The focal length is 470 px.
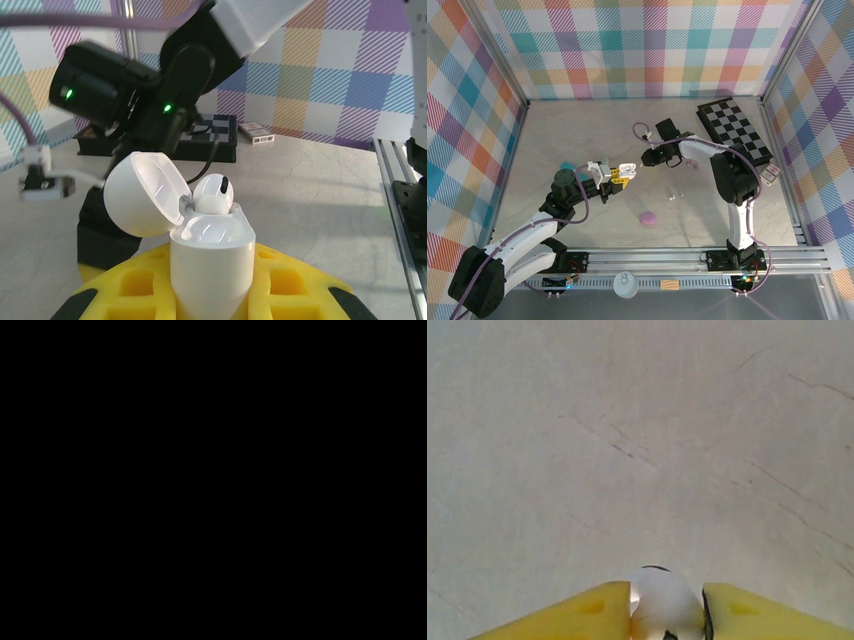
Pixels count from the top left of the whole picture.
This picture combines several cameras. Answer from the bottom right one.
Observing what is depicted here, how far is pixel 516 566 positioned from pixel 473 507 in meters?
0.029

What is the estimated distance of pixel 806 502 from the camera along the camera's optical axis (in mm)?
119

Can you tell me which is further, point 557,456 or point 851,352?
point 557,456

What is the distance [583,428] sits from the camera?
151 millimetres

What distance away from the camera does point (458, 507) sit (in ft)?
0.591

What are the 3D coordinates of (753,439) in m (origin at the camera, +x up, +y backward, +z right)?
(0.011, -0.125, 0.030)

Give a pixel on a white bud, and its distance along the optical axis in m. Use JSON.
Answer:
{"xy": [666, 615], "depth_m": 0.090}

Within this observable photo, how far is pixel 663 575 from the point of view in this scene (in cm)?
9.7

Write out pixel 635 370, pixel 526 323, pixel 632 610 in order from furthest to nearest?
pixel 526 323 > pixel 635 370 > pixel 632 610

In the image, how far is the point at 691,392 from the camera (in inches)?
5.22

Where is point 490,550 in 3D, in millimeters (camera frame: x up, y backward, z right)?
(-25, -173, -53)

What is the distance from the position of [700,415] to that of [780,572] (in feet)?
0.154

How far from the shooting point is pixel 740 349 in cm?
12.5

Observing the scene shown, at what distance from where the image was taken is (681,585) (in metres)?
0.096

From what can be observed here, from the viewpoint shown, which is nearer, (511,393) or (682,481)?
(682,481)

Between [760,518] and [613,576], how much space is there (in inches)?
1.97

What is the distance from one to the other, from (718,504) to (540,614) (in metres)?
0.065

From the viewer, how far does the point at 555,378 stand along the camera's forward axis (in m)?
0.156
